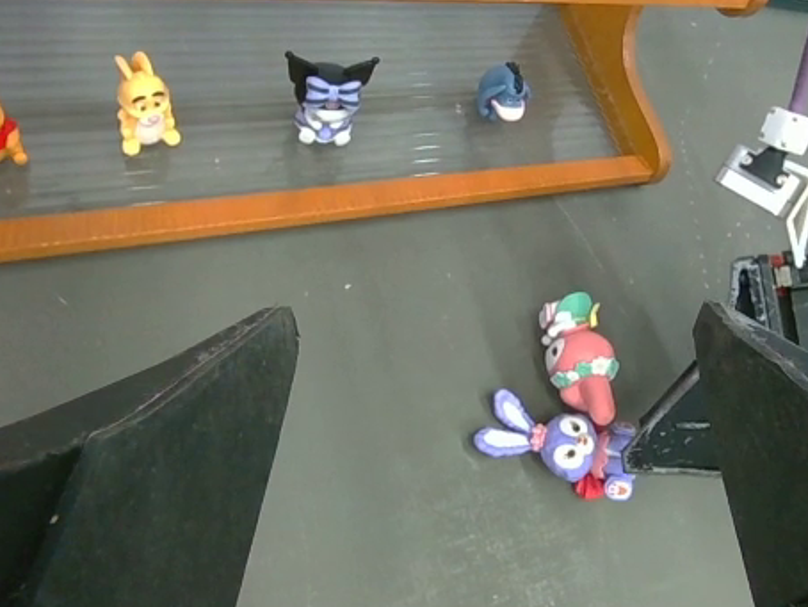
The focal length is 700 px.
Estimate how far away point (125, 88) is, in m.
0.346
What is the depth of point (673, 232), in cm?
51.5
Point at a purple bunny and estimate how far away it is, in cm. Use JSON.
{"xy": [582, 454], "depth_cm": 38.0}
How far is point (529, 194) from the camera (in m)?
0.461
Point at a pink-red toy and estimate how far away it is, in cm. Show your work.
Position in the image: (579, 355)
Edge pixels: (558, 302), (605, 427)
Span in pixels = √((605 - 558)² + (427 - 302)²) = 134 px
True span ≈ 7.6 cm
Distance from the camera = focal length · true span / span in pixels = 700 · 7.6 / 134 = 39.7 cm
